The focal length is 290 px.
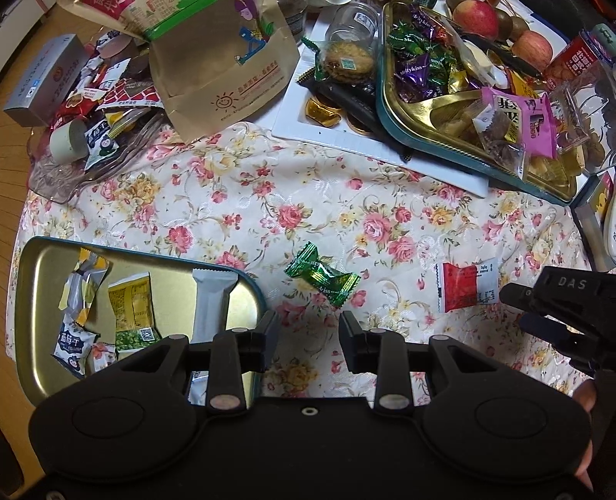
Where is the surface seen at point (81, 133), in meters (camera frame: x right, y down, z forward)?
(-0.262, -0.134, 0.228)

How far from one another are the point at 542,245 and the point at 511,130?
0.155 meters

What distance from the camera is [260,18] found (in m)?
0.205

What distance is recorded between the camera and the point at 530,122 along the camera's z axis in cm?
21.3

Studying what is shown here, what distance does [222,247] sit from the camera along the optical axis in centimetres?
25.5

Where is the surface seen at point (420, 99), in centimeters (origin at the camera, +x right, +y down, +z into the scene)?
(9.5, -13.2, 21.2)

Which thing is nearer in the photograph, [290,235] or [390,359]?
[390,359]

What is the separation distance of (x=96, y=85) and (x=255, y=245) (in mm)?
301

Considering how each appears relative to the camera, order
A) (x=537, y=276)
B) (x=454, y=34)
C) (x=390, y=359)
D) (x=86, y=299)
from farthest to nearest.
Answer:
(x=537, y=276)
(x=86, y=299)
(x=454, y=34)
(x=390, y=359)

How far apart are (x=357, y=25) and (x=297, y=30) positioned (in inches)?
2.81

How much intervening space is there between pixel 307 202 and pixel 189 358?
0.652ft

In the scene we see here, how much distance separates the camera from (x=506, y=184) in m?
0.265

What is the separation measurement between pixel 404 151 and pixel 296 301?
0.172 m

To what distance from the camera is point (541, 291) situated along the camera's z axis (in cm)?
13.1

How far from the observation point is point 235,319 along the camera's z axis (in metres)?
0.245

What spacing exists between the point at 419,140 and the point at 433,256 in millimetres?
113

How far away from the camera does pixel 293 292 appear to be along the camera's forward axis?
25.3 centimetres

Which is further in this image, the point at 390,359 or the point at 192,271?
the point at 192,271

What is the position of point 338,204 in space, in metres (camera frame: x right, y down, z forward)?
(0.026, -0.044, 0.266)

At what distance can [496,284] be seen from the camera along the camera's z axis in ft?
0.844

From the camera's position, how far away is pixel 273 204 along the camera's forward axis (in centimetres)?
26.2

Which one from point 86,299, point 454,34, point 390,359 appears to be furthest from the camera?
point 86,299

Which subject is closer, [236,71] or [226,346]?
[226,346]
